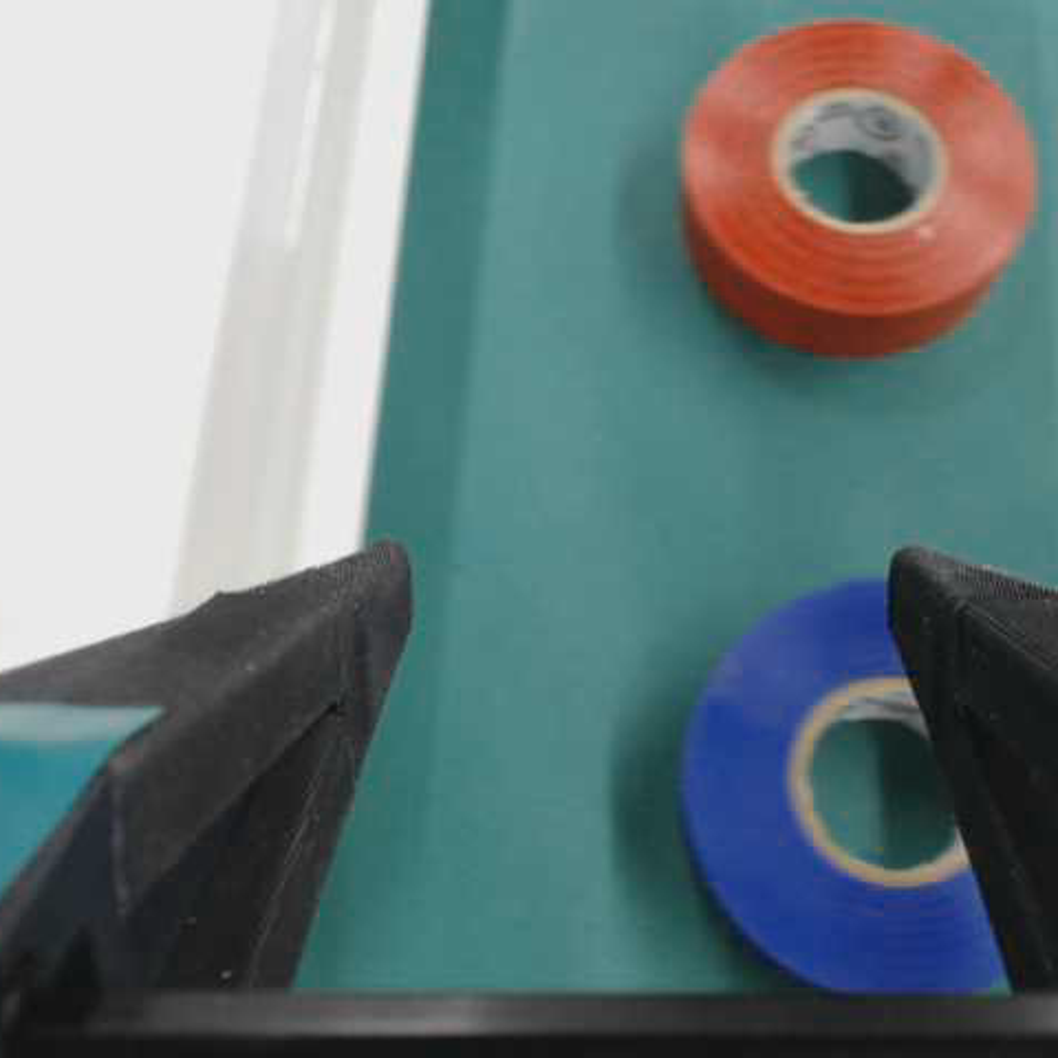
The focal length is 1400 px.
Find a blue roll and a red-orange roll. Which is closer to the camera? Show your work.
Blue roll: at (849, 924), depth ≈ 23.4 cm
Red-orange roll: at (825, 285), depth ≈ 28.2 cm
Comparison: 23.4 < 28.2
Closer to the camera: blue roll
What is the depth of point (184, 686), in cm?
11.2
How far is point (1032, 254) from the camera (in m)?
0.31
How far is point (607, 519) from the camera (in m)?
0.28
